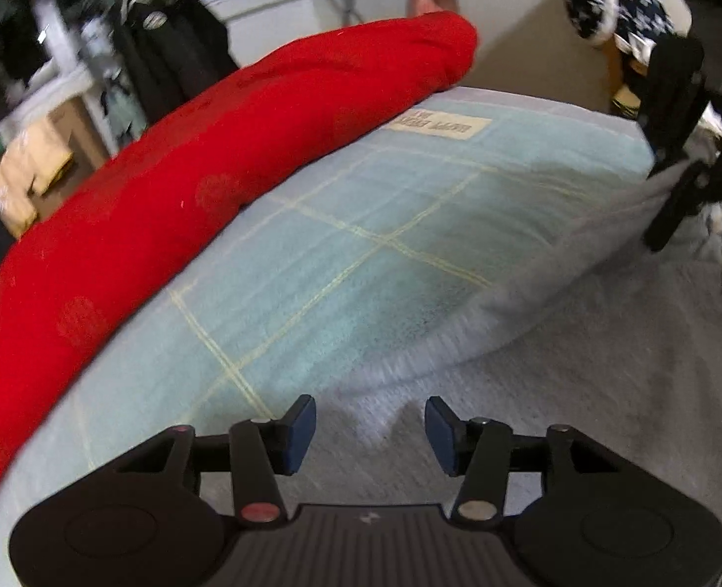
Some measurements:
Prompt: between the surface at (82,152) and the pale blue checked bedsheet at (373,240) which is further from camera
Tell me briefly.
Response: The surface at (82,152).

Prompt: Given the surface at (394,475) and the surface at (273,312), return the one closer to the camera. Answer in a sentence.
Response: The surface at (394,475) is nearer the lens.

Prompt: distance from the pale blue checked bedsheet at (373,240) to the surface at (155,81)? Use inches. A rough figure will do. Tell me briefly.
Response: Just about 43 inches.

Prompt: Would the surface at (634,366) be farther from the viewpoint than the surface at (536,51)?
Response: No.

Prompt: Length of the straight line joining the surface at (394,475) and the surface at (82,152)? Use inches. A rough figure will do. Tell me briefly.
Response: Best guess: 63 inches.

Prompt: Quick check: how far is the surface at (273,312) from the surface at (634,366)? Use inches. A rough figure will do. Tell me briefly.
Response: Roughly 10 inches in a straight line.

Prompt: In the actual world, the surface at (87,432) is how far from the surface at (536,51)? Use inches. A rough figure will do. Tell me briefly.
Response: Just about 66 inches.

Prompt: How far is the surface at (155,81) from where the picture was taken? Use inches. A rough figure will do. Answer in a sentence.
Response: The surface at (155,81) sits about 35 inches away.

